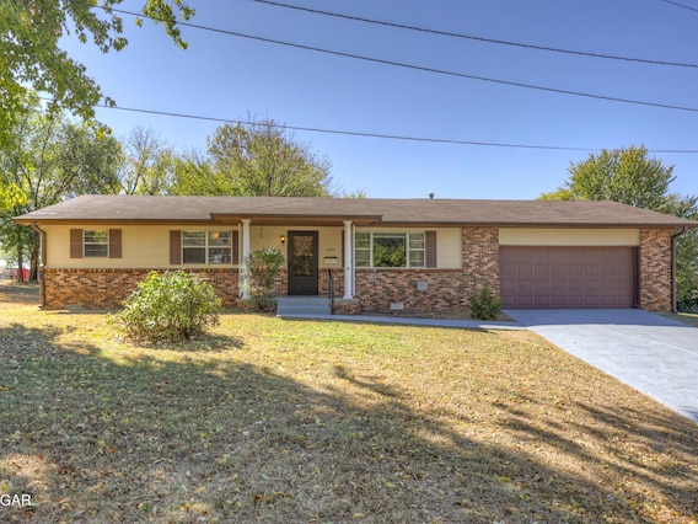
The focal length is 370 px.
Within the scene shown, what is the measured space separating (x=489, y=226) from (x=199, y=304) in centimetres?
953

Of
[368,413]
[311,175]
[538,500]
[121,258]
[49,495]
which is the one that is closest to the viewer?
[49,495]

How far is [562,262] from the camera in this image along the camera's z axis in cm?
1273

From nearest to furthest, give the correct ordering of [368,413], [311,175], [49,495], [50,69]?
[49,495]
[368,413]
[50,69]
[311,175]

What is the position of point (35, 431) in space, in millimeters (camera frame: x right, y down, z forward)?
(-2558, 1375, 2902)

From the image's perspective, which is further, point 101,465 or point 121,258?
point 121,258

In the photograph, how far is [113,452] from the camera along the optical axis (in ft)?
8.93

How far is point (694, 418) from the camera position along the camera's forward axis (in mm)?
4390

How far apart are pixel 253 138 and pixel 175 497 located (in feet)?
77.6

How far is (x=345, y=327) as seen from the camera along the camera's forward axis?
858cm

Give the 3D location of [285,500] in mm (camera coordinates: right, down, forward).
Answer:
(-410, 1529, 2364)

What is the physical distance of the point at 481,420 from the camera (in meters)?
3.90

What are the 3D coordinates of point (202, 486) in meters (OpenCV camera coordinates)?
(-0.98, 1.50, 2.43)

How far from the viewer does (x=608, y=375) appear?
5.96 m

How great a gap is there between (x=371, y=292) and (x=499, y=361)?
6183mm

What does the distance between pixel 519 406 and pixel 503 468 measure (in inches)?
62.8

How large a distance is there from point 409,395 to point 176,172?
25841mm

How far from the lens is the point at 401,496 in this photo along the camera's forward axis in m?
2.49

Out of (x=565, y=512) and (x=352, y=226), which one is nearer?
(x=565, y=512)

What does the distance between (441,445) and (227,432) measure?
1.87 m

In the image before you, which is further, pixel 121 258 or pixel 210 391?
pixel 121 258

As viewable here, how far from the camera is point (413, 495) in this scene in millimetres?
2512

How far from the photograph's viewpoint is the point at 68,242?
11448 mm
